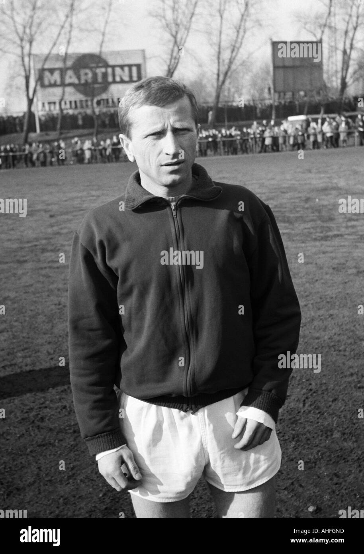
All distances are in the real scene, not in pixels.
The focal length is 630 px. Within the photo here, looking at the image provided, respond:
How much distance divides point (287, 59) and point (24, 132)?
1091 centimetres

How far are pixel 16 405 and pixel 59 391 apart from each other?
10.9 inches

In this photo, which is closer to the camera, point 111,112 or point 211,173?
point 211,173

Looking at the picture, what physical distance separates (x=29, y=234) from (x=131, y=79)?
73.5 feet

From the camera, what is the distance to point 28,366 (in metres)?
4.31

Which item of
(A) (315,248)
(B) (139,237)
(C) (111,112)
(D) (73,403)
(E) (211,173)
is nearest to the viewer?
(B) (139,237)

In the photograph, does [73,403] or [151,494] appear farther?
[73,403]

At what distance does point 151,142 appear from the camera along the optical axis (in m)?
1.48

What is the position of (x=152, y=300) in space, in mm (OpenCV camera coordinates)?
(-70, 55, 1485)

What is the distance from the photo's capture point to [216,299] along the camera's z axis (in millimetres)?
1491

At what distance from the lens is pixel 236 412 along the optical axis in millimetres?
1543

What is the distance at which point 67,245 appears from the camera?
28.1 feet

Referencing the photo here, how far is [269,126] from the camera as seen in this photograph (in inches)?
775

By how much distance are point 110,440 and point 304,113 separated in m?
23.8

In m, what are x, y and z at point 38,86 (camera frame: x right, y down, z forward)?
(-6.61, -8.80, 28.89)

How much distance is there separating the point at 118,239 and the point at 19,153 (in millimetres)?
20357

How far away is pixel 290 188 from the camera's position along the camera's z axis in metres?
12.2

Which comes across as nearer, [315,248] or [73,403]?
[73,403]

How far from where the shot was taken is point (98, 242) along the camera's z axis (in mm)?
1472

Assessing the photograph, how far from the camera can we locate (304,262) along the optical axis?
699cm

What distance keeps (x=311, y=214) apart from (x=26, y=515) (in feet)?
25.9

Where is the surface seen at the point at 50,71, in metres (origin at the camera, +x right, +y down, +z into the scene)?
(-6.22, -9.68, 29.55)

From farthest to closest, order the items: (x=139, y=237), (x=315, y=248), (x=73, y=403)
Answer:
(x=315, y=248)
(x=73, y=403)
(x=139, y=237)
